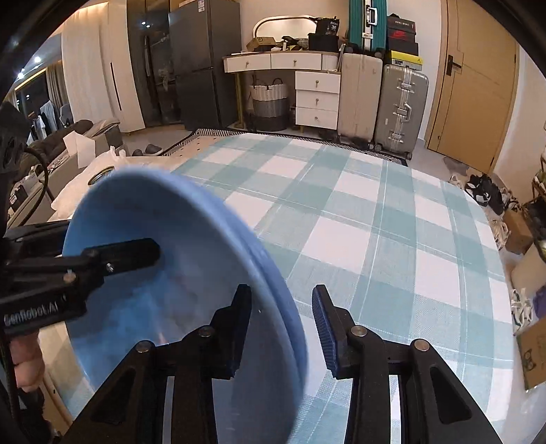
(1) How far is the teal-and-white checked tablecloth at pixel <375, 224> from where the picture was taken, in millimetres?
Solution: Roughly 293 millimetres.
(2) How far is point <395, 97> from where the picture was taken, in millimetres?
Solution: Roughly 1208 millimetres.
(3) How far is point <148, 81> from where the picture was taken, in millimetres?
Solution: Roughly 2197 millimetres.
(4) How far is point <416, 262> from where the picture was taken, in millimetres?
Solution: Roughly 239 millimetres.
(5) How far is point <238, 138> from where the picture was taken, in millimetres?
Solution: Roughly 538 millimetres.
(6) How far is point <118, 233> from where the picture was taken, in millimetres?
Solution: Roughly 119 millimetres.
